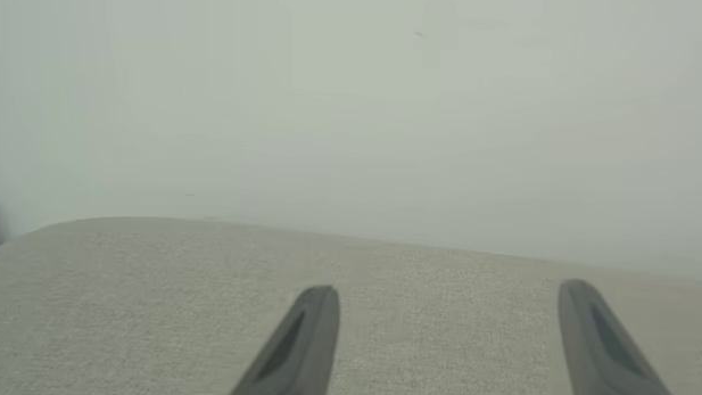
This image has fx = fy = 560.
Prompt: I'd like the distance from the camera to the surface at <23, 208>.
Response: 83.9 centimeters

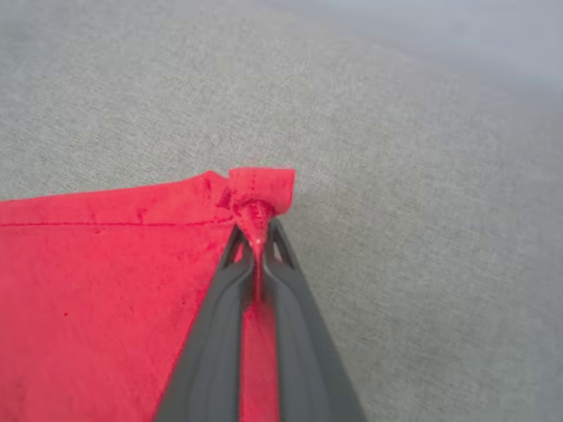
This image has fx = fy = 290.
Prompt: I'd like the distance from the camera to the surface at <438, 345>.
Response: 18.2 centimeters

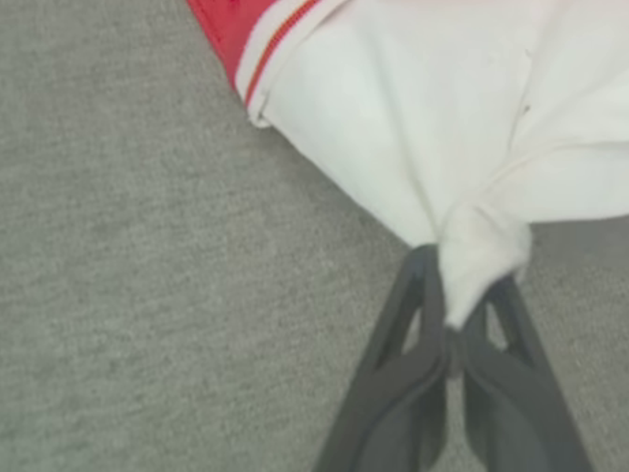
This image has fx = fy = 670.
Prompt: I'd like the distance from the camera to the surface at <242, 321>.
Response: 17.3 centimeters

